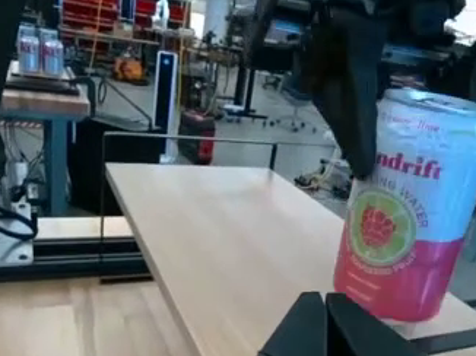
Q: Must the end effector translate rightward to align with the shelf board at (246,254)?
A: no
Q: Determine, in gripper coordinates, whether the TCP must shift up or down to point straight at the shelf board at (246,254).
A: Go down.
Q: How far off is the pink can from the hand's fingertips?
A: About 0.144 m straight-line.
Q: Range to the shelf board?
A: Its depth is about 0.344 m.
